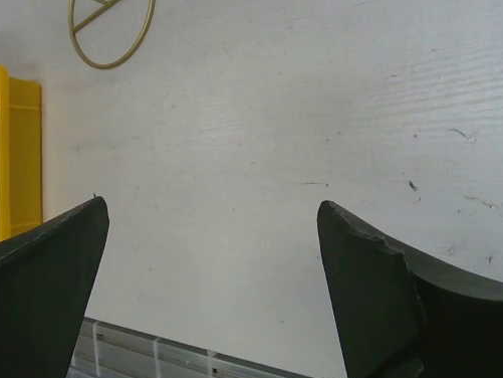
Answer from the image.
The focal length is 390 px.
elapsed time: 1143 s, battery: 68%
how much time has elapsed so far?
1143 seconds have elapsed.

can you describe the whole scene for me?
two dark gripper fingers reach in over a pale, scuffed tabletop that's mostly bare. there's part of something yellow at the left edge and a gold-coloured wire loop at the top left. a greyish, see-through-looking piece with dividers runs along the bottom.

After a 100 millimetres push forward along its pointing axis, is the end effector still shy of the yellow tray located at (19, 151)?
Yep.

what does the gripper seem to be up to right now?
hovering open over a table

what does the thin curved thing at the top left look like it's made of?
gold-coloured metal wire

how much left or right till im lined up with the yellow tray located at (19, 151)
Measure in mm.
258 left

